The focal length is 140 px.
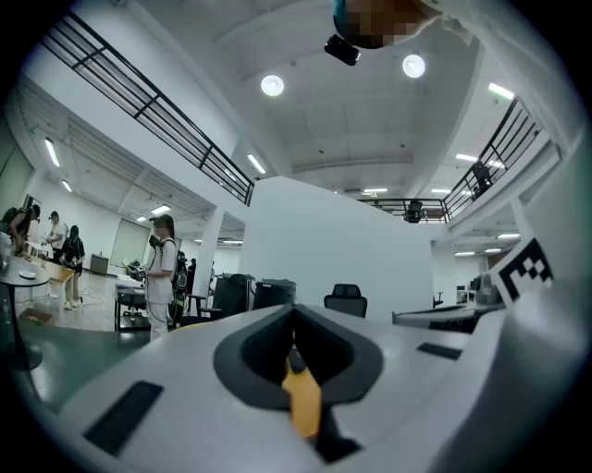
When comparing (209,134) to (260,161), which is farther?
(260,161)

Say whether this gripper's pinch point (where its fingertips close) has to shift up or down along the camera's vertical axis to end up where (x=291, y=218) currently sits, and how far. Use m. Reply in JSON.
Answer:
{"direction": "up", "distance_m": 0.412}

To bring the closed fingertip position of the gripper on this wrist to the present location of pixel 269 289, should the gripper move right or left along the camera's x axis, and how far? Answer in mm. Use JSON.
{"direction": "left", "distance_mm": 373}

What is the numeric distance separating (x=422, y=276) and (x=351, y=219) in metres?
1.67

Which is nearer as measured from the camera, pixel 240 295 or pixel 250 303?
pixel 240 295

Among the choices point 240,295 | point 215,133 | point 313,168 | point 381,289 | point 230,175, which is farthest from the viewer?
point 313,168

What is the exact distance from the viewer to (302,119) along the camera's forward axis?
3789 millimetres

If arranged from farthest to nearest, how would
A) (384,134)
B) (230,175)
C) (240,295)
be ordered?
(384,134), (230,175), (240,295)

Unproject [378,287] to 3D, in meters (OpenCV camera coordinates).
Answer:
(1.390, 0.881, 2.069)

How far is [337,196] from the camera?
8.924ft

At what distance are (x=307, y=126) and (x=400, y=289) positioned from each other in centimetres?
527.9

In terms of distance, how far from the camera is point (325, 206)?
8.961 ft

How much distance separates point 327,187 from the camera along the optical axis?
7.04 m

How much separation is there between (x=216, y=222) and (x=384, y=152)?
631.6cm

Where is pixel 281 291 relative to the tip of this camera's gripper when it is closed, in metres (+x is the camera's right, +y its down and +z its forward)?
(-0.206, 0.708, 1.703)

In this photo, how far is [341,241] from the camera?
2449 mm

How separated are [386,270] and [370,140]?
4772 millimetres

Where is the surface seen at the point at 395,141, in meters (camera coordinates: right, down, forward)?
(3.712, -3.528, 3.975)

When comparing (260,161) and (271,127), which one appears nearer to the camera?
(271,127)

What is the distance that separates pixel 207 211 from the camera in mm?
3074

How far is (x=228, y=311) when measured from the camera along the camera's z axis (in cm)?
135.4

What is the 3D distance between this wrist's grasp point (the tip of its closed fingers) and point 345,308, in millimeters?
1613

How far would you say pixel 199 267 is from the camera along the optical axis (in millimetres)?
2132

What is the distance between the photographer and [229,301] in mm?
1473

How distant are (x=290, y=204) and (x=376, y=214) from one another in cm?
175.6

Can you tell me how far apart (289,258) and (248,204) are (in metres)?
1.87

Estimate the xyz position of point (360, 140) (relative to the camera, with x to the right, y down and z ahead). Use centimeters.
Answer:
(237.0, -352.3, 431.1)
